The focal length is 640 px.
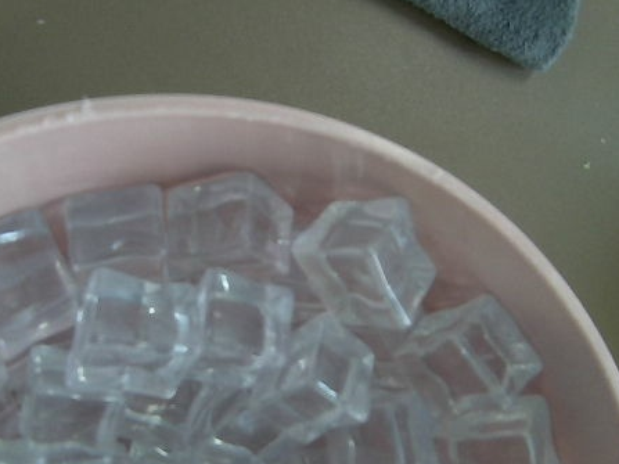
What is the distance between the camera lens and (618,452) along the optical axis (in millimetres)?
163

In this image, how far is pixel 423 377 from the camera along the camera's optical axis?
0.167 metres

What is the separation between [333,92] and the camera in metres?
0.231

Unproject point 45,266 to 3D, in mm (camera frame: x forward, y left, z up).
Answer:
(138, 58, -8)

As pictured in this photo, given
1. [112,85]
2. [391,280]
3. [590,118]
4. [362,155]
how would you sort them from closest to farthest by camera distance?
[362,155] < [391,280] < [112,85] < [590,118]

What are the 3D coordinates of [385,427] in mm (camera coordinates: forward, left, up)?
(166, -20, -51)

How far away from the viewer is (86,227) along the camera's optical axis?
13.9 cm

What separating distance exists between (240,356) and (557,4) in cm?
18.2

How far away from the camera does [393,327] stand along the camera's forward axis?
159 millimetres

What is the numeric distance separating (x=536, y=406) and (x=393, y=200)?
0.073 metres

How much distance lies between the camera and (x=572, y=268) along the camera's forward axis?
261 mm

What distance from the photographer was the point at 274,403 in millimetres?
158

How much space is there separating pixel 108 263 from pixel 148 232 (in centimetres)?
1.2

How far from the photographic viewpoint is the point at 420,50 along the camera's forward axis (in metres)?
0.244

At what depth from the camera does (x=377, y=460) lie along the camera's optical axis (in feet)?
0.544

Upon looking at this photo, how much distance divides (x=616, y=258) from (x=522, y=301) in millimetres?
131

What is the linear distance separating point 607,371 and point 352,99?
0.409 feet

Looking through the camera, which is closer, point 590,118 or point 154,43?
point 154,43

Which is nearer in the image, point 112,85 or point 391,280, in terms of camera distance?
point 391,280

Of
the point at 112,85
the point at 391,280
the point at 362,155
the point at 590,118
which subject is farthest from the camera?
the point at 590,118

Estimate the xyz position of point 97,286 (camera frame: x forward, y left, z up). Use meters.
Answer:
(0.141, 0.047, -0.012)

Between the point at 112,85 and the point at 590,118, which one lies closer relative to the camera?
the point at 112,85

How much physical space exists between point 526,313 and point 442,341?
22 mm
